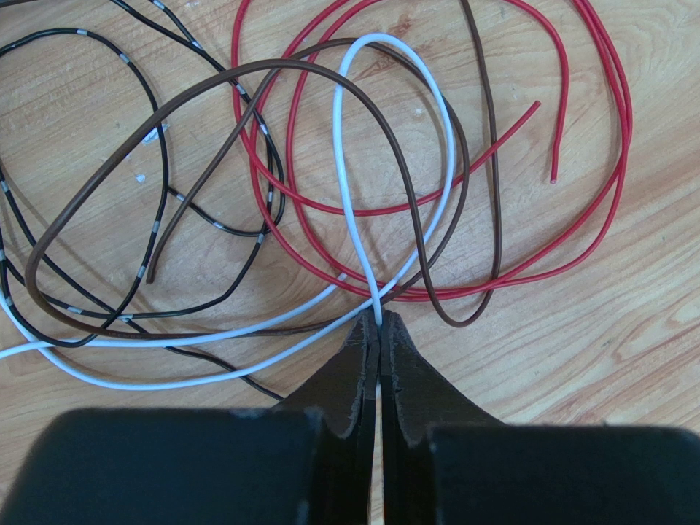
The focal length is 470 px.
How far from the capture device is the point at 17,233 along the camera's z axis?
140mm

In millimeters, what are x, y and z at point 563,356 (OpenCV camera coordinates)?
(76, 33, 162)

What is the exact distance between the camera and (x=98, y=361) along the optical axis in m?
0.146

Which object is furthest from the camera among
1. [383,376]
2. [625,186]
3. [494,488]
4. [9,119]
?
[625,186]

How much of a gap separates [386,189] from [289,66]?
4.5 centimetres

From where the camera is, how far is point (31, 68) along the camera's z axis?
135mm

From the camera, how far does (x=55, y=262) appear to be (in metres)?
0.142

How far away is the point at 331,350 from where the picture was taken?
0.153 meters

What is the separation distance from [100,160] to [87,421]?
0.408ft

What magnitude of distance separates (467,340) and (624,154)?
81mm

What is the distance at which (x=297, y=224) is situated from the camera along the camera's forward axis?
147 millimetres

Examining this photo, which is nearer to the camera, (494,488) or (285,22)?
(494,488)

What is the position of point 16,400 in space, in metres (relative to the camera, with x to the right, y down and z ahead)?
(-0.099, 0.041, 0.145)

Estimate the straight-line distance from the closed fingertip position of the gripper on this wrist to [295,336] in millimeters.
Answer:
27

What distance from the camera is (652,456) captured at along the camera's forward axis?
0.098ft

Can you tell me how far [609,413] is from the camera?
0.547 ft

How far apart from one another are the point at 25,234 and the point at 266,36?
0.088 meters

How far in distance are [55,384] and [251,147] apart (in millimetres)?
92

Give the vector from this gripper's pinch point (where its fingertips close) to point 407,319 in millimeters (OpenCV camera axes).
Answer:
(10, -2, 6)

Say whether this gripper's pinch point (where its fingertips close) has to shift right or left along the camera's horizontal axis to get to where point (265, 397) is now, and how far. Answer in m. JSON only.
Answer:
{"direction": "left", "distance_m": 0.036}

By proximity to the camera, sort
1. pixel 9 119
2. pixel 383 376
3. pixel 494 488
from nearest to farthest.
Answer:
pixel 494 488 → pixel 383 376 → pixel 9 119

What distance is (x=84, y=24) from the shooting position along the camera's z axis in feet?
0.442

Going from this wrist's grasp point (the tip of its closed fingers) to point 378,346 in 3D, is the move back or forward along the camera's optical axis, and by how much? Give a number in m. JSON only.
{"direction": "back", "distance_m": 0.035}

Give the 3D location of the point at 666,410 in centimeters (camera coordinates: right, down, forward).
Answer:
(12.0, 5.6, 16.9)

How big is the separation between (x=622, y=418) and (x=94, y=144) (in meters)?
0.198

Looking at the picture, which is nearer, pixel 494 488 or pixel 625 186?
pixel 494 488

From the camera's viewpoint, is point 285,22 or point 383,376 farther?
point 285,22
